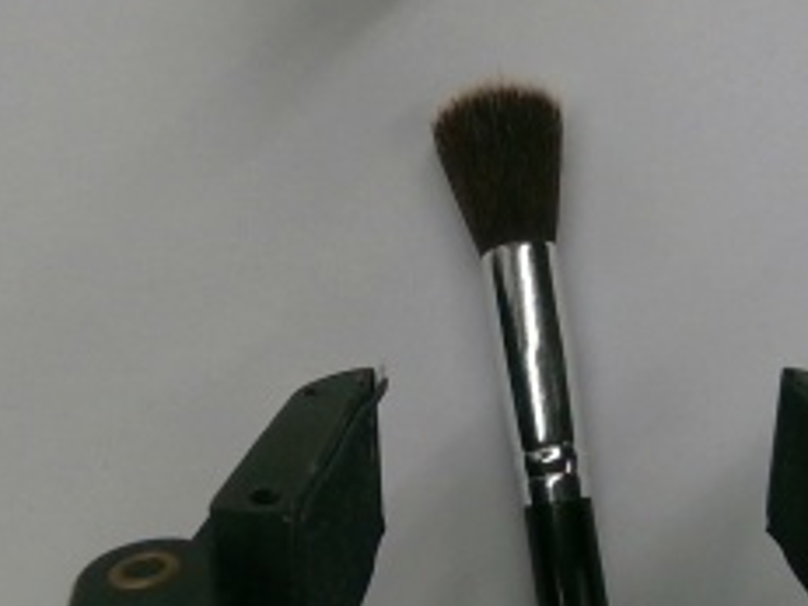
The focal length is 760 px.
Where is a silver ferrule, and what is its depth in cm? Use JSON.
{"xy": [519, 267], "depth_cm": 13.2}
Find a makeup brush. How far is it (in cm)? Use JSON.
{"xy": [498, 127], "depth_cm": 13.4}
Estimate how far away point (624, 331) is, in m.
0.142
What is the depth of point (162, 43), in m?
0.160
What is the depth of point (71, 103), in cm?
16.0
